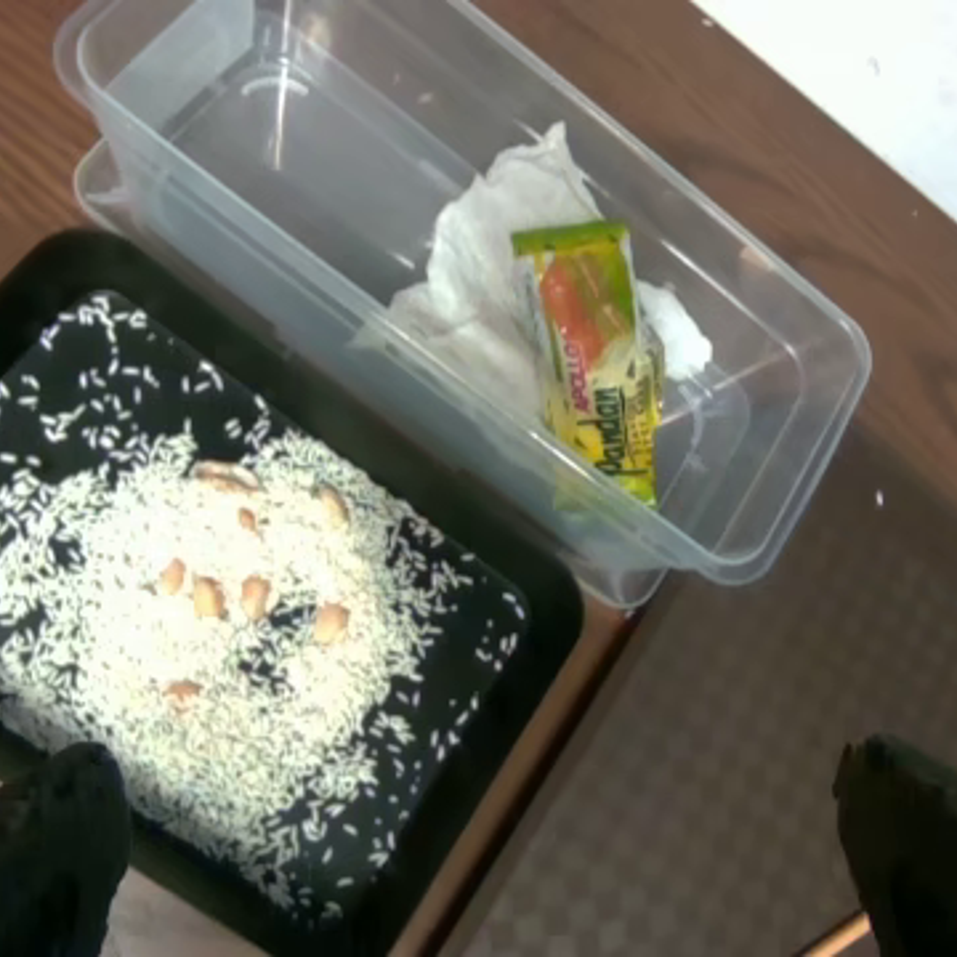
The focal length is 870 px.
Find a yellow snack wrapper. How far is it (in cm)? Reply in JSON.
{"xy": [572, 256], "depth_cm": 39.0}
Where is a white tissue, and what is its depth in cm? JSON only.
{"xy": [461, 315], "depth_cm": 40.4}
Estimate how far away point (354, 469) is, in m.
0.395
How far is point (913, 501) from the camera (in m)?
0.482
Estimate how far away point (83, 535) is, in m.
0.356
